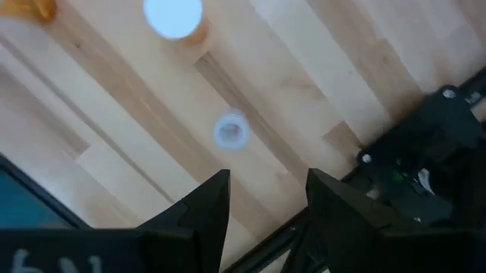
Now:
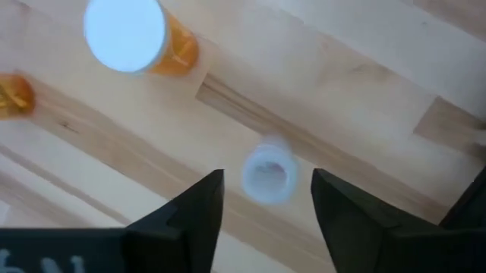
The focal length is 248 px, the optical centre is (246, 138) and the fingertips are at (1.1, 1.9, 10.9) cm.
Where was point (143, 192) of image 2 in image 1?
[129, 121]
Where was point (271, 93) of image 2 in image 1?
[246, 81]
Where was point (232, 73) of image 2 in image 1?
[225, 58]
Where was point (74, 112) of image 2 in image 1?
[89, 39]
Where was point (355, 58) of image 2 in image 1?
[305, 78]
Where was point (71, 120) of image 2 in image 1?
[84, 44]
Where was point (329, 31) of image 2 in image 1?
[295, 52]
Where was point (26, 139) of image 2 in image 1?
[37, 45]
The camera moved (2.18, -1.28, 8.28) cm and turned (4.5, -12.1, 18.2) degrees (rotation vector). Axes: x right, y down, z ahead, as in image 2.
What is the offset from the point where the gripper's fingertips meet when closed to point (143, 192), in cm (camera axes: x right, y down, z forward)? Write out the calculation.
Match in image 1: (129, 121)
Lens distortion: small
Corrected for the turn = (129, 121) rotated by (-4.5, 12.1, -18.2) degrees = (190, 168)
Disparity in x = 190 − 143 = 47 px
Pixels from centre = 190 − 246 = -56 px
Depth = (focal length × move right − pixels from centre × move ahead) ÷ disparity = (248 × 2.18 − (-56) × 8.28) ÷ 47 = (540.64 − (-463.68)) ÷ 47 = 1004.32 ÷ 47 = 21.4 cm
Right of the camera = (x − centre x) × depth ÷ focal length = (143 − 246) × 21.4 ÷ 248 = -8.9 cm
Down from the camera = (y − centre y) × depth ÷ focal length = (192 − 138) × 21.4 ÷ 248 = 4.7 cm
From the fingertips = (right, down, depth) − fingertips = (-8.9, 4.7, 21.4) − (1.1, 1.9, 10.9) = (-10.0, 2.8, 10.5) cm
If I closed now, would that point be between the fingertips? no
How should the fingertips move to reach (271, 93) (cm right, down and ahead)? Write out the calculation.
Match in image 1: (246, 81)
Lens distortion: small
Corrected for the turn = (246, 81) rotated by (-4.5, 12.1, -18.2) degrees = (283, 95)
Disparity in x = 283 − 271 = 12 px
Pixels from centre = 283 − 246 = 37 px
Depth = (focal length × move right − pixels from centre × move ahead) ÷ disparity = (248 × 2.18 − 37 × 8.28) ÷ 12 = (540.64 − 306.36) ÷ 12 = 234.28 ÷ 12 = 19.5 cm
Right of the camera = (x − centre x) × depth ÷ focal length = (271 − 246) × 19.5 ÷ 248 = 2.0 cm
Down from the camera = (y − centre y) × depth ÷ focal length = (93 − 138) × 19.5 ÷ 248 = -3.5 cm
From the fingertips = (right, down, depth) − fingertips = (2.0, -3.5, 19.5) − (1.1, 1.9, 10.9) = (0.9, -5.4, 8.6) cm
If I closed now, would that point be between the fingertips? no
